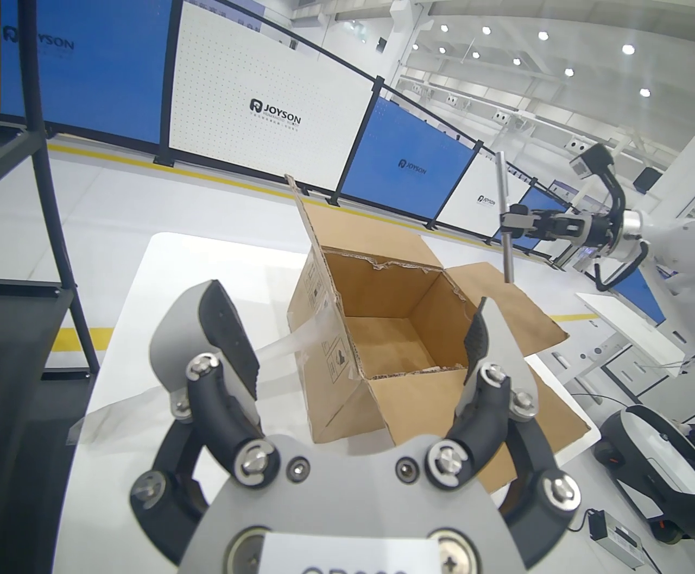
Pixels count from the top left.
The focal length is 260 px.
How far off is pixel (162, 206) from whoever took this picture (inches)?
62.8 in
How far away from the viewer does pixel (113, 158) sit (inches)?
69.3 in
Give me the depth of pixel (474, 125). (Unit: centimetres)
548.0 cm
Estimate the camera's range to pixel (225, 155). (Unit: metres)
2.081 m
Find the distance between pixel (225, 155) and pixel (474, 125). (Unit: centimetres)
554.8 cm
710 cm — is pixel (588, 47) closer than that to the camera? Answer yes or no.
Yes
